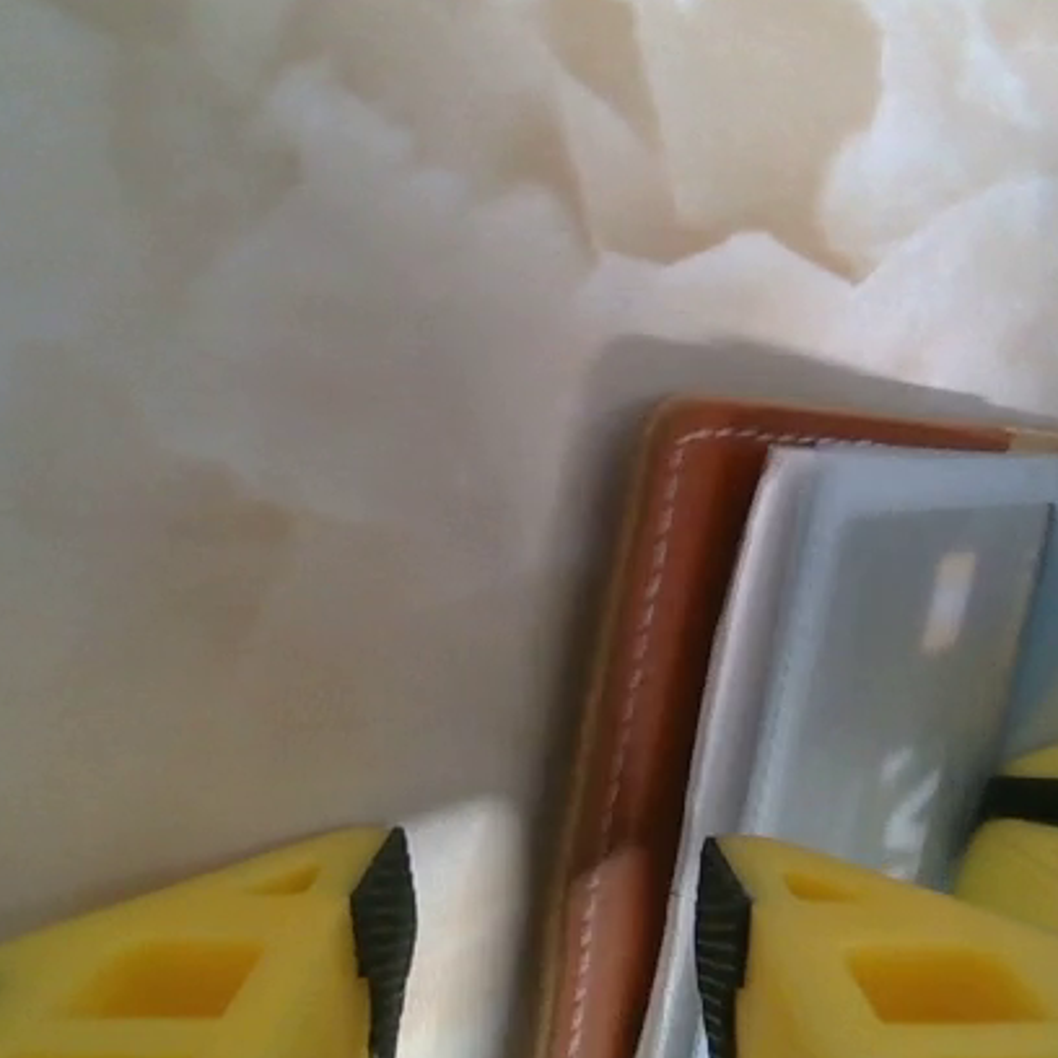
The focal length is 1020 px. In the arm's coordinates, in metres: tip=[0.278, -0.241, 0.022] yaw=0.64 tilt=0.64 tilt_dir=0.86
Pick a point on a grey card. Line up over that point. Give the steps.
Grey card: pixel (885, 654)
Where the gripper would land: (501, 835)
Offset right in the image ~ 0.042 m
Offset up in the image ~ 0.013 m
Image right, in the arm's axes = (cos(yaw), sin(yaw)) = (cos(0.64), sin(0.64)) = (0.802, 0.597)
Image up, in the arm's axes = (-sin(yaw), cos(yaw)) = (-0.597, 0.802)
Move = offset right * image right + offset up * image up = 0.042 * (0.802, 0.597) + 0.013 * (-0.597, 0.802) = (0.026, 0.035) m
Target = tip + move = (0.278, -0.241) + (0.026, 0.035) = (0.304, -0.206) m
Length of the move = sqrt(0.026**2 + 0.035**2) = 0.044 m
Lined up to begin with (within 0.02 m)? 0.044 >= 0.02, so no
